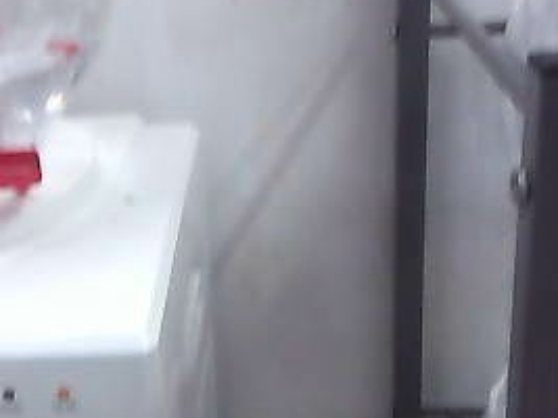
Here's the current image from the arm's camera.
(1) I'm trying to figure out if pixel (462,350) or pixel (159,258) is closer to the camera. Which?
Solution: Pixel (159,258) is closer.
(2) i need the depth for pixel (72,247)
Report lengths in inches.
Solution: I'd say 18.5 in.
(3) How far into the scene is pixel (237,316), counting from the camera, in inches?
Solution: Pixel (237,316) sits about 29.2 in away.
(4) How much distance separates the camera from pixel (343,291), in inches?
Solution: I'd estimate 28.8 in.
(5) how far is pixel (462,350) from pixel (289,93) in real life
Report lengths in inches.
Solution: Straight line: 9.7 in.
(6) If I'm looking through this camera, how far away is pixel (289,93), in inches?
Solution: Approximately 26.2 in.
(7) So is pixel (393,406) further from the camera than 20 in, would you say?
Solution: Yes
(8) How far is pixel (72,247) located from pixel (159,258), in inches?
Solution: Roughly 1.9 in.
